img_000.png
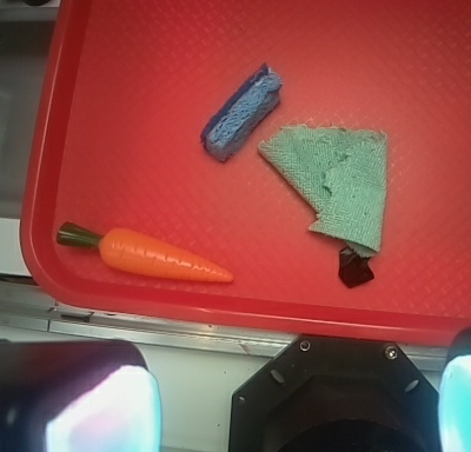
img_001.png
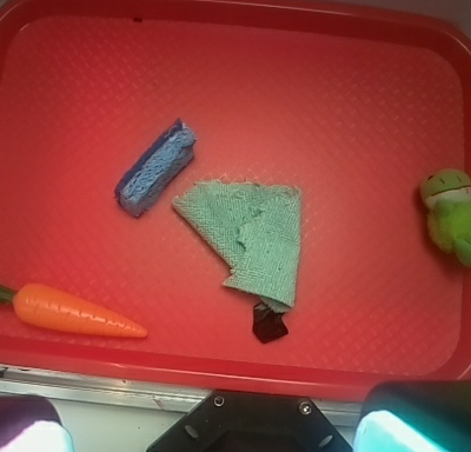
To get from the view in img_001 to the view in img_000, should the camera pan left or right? Left
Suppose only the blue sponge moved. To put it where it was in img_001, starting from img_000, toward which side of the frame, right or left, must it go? Left
